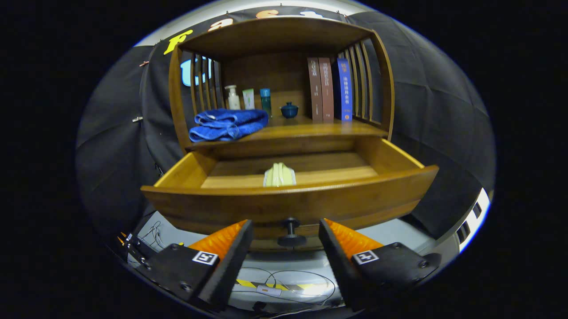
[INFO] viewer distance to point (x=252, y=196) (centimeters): 15.0
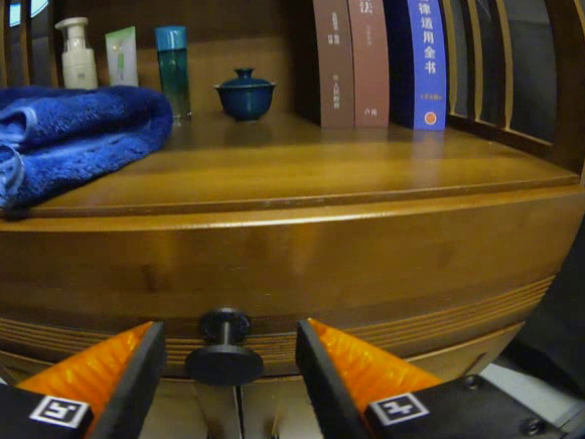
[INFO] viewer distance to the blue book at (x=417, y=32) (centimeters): 25.7
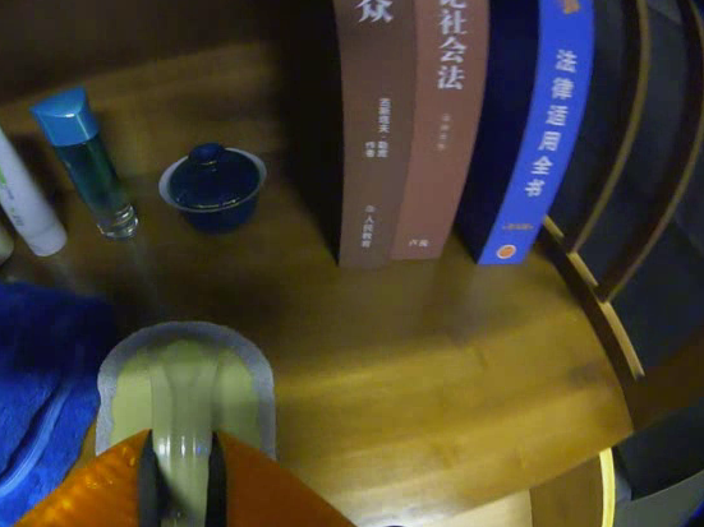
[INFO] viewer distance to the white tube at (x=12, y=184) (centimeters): 21.5
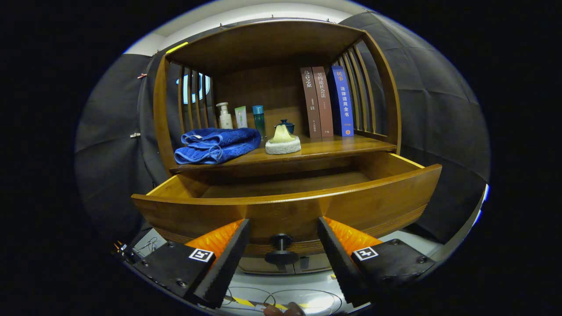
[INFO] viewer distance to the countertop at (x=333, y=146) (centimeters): 28.6
